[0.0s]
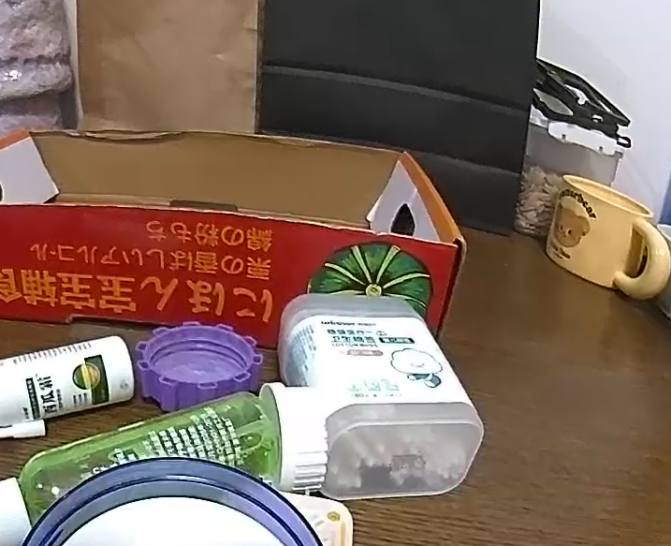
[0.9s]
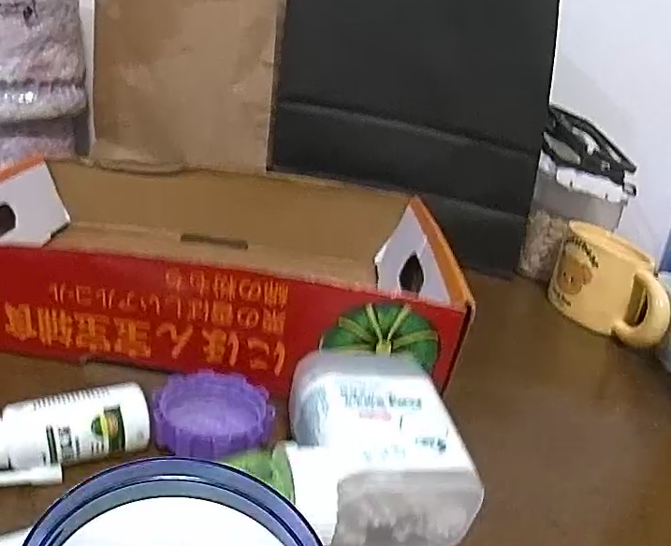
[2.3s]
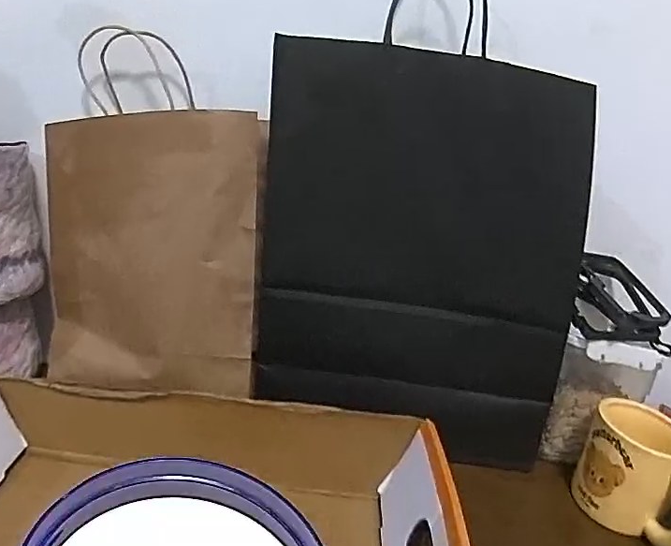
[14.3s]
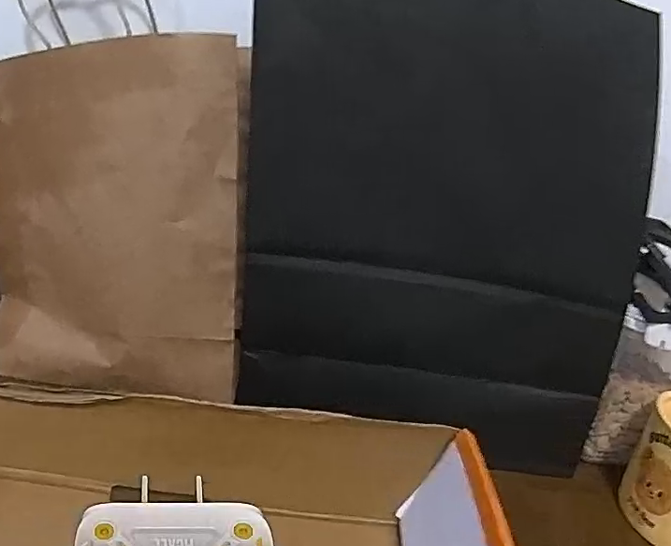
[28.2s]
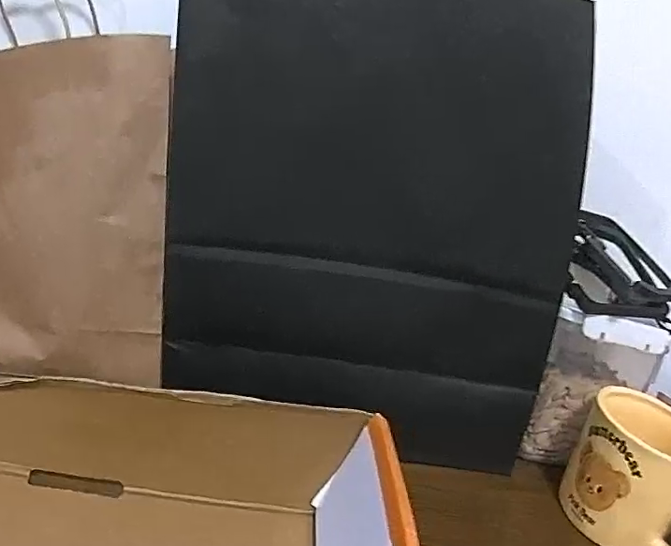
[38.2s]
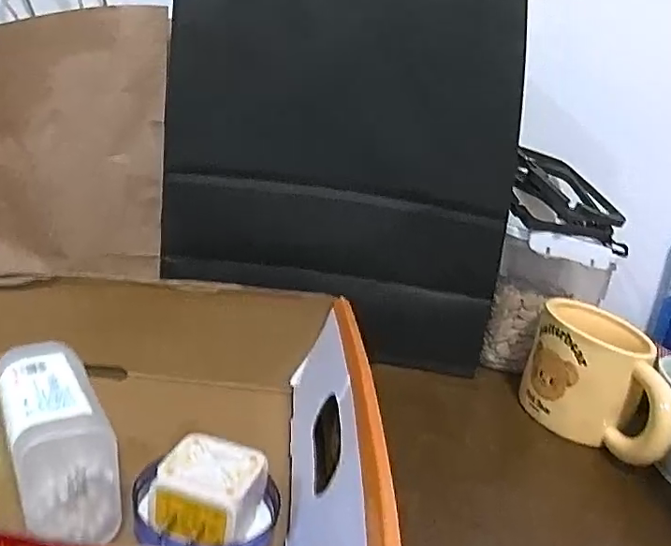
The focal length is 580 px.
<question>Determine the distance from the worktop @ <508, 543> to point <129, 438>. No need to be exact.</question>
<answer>22 cm</answer>
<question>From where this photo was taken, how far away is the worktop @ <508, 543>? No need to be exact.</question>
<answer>27 cm</answer>
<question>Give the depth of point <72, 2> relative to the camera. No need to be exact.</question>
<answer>46 cm</answer>
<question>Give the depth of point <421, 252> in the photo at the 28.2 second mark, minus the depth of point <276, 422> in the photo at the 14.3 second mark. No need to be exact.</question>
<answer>6 cm</answer>
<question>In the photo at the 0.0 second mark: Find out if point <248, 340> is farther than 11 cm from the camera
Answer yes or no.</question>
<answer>yes</answer>
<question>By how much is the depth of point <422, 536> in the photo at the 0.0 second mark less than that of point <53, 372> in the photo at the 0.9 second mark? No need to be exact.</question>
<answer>8 cm</answer>
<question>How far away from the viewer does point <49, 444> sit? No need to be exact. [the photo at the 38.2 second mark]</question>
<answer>18 cm</answer>
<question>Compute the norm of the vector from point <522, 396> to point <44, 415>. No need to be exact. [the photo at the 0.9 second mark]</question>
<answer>28 cm</answer>
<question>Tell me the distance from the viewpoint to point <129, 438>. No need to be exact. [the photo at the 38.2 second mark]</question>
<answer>29 cm</answer>
